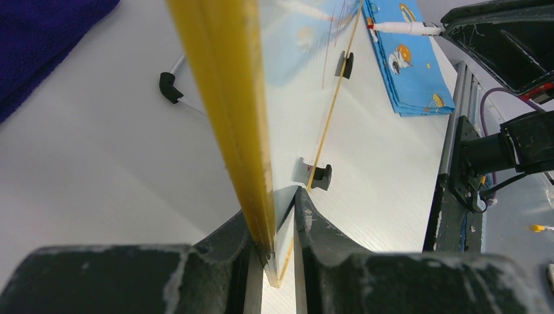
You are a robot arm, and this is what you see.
The spot at pixel (32, 175) sits 167 millimeters from the camera.
Of the spot at pixel (502, 47) and the spot at pixel (215, 235), nearest the camera position is the spot at pixel (215, 235).
As the crow flies, the spot at pixel (321, 225) to the spot at pixel (502, 47) is 227 millimeters.
